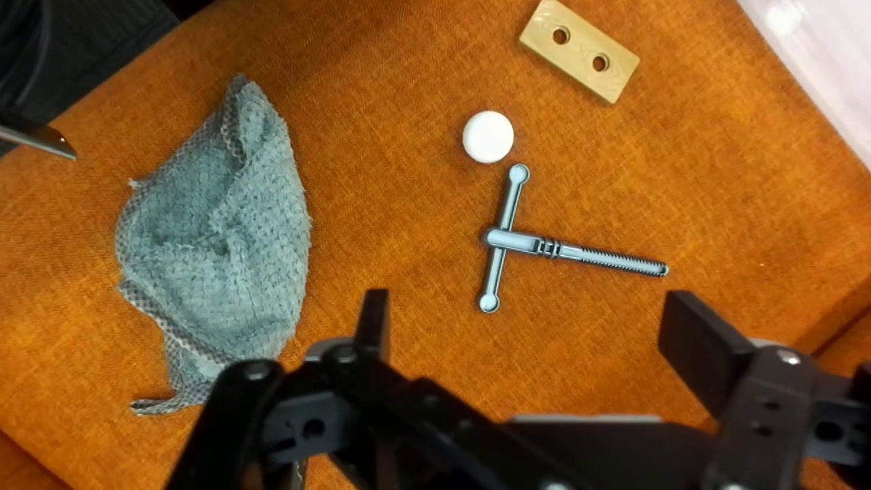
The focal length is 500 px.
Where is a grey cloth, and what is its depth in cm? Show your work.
Pixel: (213, 232)
Edge pixels: (116, 252), (310, 233)
Span in pixels = √((310 - 116)² + (252 - 233)²) = 195 px
Real span ≈ 12.9 cm
Distance from the camera = focal length · real span / span in pixels = 500 · 12.9 / 195 = 33.1 cm
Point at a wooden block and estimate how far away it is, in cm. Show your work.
Pixel: (561, 36)
Edge pixels: (565, 71), (594, 27)
Span in pixels = √((594 - 565)² + (71 - 27)²) = 53 px
Real span ≈ 3.9 cm
Distance from the camera = focal length · real span / span in pixels = 500 · 3.9 / 53 = 36.8 cm
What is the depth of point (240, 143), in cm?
35.2
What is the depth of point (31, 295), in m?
0.357
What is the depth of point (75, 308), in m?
0.360
